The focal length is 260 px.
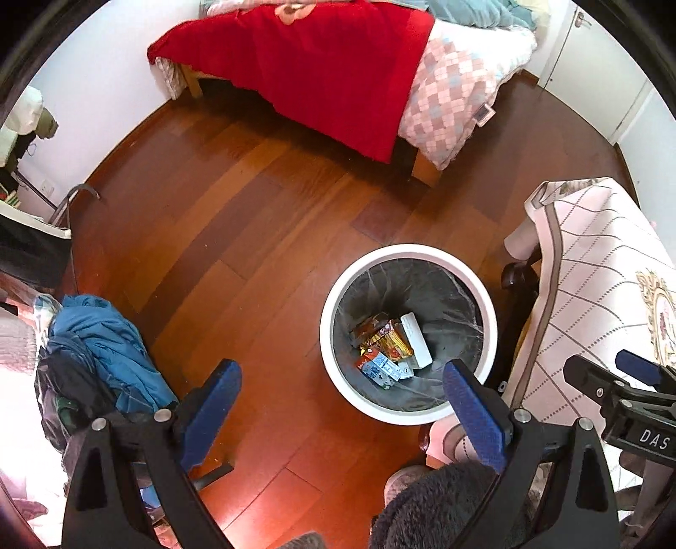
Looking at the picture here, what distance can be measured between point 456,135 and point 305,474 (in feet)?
2.713

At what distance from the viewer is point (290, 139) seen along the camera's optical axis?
2.642 ft

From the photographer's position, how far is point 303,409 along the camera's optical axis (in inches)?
21.03

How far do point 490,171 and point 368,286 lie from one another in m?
0.739

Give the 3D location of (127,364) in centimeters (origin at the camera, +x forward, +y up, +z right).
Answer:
(42.0, -17.5, -48.3)

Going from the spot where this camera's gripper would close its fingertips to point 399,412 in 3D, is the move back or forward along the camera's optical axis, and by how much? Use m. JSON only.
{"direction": "forward", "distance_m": 0.169}

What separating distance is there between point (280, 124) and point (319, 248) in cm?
58.5

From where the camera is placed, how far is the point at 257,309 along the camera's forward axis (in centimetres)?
61.2

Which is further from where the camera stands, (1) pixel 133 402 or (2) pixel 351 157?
(2) pixel 351 157

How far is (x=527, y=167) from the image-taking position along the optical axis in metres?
0.786

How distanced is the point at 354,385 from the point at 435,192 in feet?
2.062

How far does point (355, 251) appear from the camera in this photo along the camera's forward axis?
656 millimetres

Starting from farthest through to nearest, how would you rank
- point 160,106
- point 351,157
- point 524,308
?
point 160,106 > point 351,157 > point 524,308

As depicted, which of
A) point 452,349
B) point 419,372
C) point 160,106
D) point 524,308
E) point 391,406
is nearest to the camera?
point 391,406

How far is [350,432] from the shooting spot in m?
0.515

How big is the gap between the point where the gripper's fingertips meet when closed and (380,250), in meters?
0.247

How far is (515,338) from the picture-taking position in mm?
569

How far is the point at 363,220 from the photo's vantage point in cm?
68.7

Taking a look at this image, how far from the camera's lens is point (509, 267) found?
1.997 ft

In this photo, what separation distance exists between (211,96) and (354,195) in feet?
3.568

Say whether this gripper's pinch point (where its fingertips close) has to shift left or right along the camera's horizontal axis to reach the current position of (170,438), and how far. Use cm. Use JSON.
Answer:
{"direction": "left", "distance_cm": 5.0}

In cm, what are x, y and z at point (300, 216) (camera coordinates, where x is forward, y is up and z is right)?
(69.3, 19.5, -11.2)

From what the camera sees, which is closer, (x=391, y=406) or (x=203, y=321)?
(x=391, y=406)

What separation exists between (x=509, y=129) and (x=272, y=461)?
5.109ft

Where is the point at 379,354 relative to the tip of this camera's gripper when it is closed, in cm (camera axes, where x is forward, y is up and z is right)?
(36.3, -9.7, 7.6)

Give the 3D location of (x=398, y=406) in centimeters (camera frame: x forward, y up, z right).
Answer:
(33.6, -16.9, 8.2)

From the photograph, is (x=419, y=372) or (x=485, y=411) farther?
(x=419, y=372)
